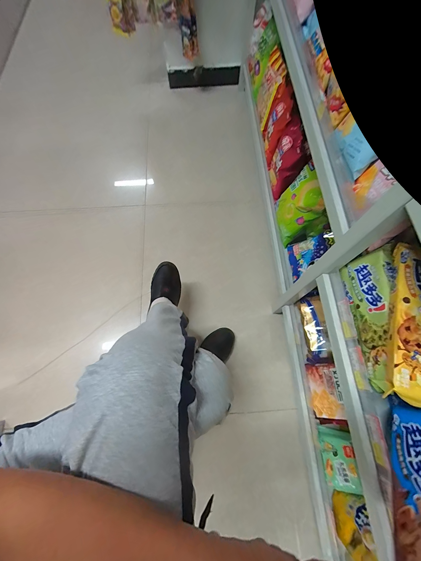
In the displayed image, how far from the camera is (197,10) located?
0.958 metres

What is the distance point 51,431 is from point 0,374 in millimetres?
774

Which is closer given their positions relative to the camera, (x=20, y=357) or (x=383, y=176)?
(x=383, y=176)

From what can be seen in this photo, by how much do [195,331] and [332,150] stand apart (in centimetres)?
64.8

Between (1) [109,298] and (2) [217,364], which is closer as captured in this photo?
(2) [217,364]

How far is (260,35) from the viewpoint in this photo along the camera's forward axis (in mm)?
943

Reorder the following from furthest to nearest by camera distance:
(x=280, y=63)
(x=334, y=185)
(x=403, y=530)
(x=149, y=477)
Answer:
(x=280, y=63), (x=334, y=185), (x=403, y=530), (x=149, y=477)

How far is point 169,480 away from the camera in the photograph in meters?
0.260

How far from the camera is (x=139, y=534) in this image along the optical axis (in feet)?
0.702

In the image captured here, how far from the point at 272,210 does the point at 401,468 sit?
0.735 m

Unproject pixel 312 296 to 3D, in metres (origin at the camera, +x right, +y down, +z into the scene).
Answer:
(0.298, 0.047, 0.696)

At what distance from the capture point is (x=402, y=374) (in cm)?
29.0

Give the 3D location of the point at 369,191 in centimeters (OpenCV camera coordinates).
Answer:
(24.1, -13.4, 36.1)

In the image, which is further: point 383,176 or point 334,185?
point 334,185

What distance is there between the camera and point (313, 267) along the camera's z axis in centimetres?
52.3

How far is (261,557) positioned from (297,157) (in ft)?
2.682

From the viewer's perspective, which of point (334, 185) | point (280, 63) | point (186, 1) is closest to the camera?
point (334, 185)

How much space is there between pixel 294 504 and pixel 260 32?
5.364 ft

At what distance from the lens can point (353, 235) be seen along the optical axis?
0.377 metres

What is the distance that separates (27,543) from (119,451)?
8.3 centimetres

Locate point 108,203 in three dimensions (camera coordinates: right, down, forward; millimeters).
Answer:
(-454, -346, 1062)

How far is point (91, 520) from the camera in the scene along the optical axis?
208 mm

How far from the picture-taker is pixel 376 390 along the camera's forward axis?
1.293 ft
